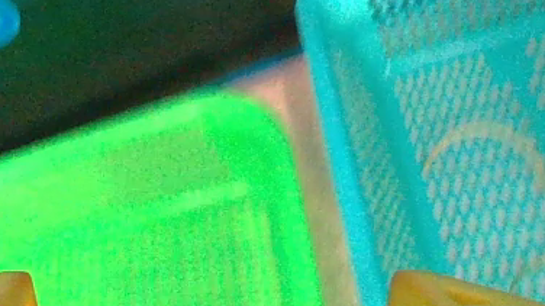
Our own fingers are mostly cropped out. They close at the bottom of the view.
Input: Is the teal basket at (484, 51) left or right of the gripper, and by how much? Round it.
Output: It comes to 21 cm right.
Input: Does the green basket at (152, 222) appear on the right-hand side relative to the gripper?
Output: Nope.
Input: How far is it, along the gripper's heading, from the fingertips to the teal basket at (484, 51)? Round it.
Output: That'd be 33 cm.
